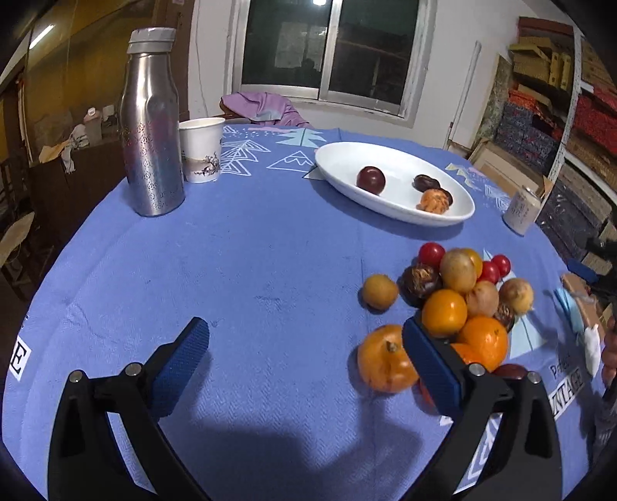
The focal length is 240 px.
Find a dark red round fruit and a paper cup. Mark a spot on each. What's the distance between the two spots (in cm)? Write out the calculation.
Dark red round fruit: at (371, 180), depth: about 27.4 cm
Paper cup: at (200, 134), depth: about 25.2 cm
Difference across the image: about 22.2 cm
Depth difference = 27.4 - 25.2 = 2.2 cm
Distance = sqrt(difference across the image^2 + depth difference^2) = sqrt(22.2^2 + 2.2^2) = 22.3 cm
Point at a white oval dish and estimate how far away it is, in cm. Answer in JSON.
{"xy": [339, 160], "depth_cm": 37.2}
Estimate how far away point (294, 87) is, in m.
1.203
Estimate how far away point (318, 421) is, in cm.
11.5
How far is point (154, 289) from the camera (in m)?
0.166
